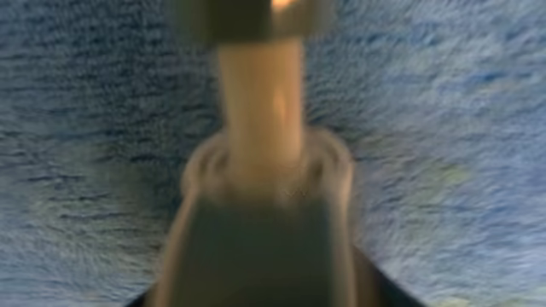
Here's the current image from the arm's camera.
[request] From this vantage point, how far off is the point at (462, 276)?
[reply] approximately 9.3 centimeters
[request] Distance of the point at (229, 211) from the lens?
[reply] approximately 7.7 centimeters
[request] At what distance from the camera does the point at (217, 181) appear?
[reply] approximately 7.9 centimeters
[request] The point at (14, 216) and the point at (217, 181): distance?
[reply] approximately 7.4 centimeters
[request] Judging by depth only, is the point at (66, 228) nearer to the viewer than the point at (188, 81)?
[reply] no
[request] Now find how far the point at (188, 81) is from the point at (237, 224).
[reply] approximately 3.9 centimeters
